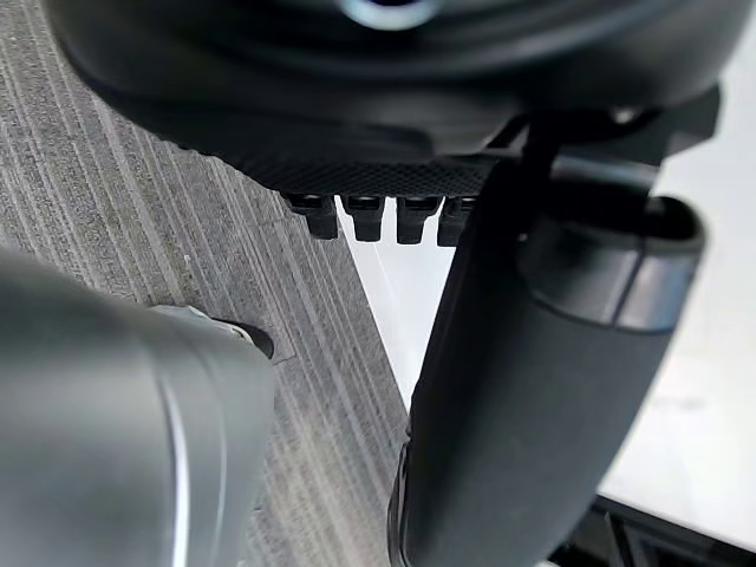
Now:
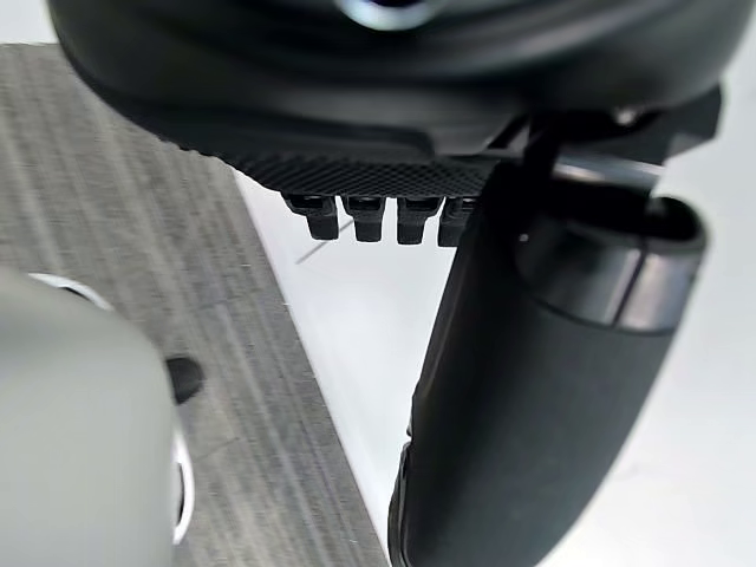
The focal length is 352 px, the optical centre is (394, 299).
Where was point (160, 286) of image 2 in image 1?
[222, 199]
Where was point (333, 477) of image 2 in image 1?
[385, 406]
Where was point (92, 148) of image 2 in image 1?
hidden
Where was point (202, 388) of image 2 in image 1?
[262, 304]
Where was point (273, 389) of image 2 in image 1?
[329, 312]
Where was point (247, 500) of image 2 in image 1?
[304, 416]
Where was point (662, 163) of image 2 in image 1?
on the gripper
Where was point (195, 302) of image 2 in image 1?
[255, 219]
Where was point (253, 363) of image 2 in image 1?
[310, 285]
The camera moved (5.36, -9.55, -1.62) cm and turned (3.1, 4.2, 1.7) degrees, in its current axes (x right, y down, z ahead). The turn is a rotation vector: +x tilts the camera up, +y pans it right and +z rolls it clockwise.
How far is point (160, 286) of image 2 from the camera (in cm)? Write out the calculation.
Same point in image 1: (222, 199)
Lens distortion: small
Without the rotation = (222, 199) rotated by (-3.1, -4.2, -1.7) degrees = (189, 221)
Parallax in y = 221 - 286 = -65 px
Pixels from centre = 221 - 299 = -78 px
Depth = (focal length * move down - pixels from centre * move ahead) / parallax = (352 * (-9.55) - (-78) * (-1.62)) / (-65) = (-3361.6 - 126.36) / (-65) = -3487.96 / (-65) = 53.7 cm
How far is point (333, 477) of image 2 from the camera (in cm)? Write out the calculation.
Same point in image 1: (385, 406)
Lens distortion: small
Without the rotation = (385, 406) rotated by (-3.1, -4.2, -1.7) degrees = (362, 428)
Parallax in y = 428 - 477 = -49 px
Pixels from centre = 428 - 299 = 129 px
Depth = (focal length * move down - pixels from centre * move ahead) / parallax = (352 * (-9.55) - 129 * (-1.62)) / (-49) = (-3361.6 - (-208.98)) / (-49) = -3152.62 / (-49) = 64.3 cm
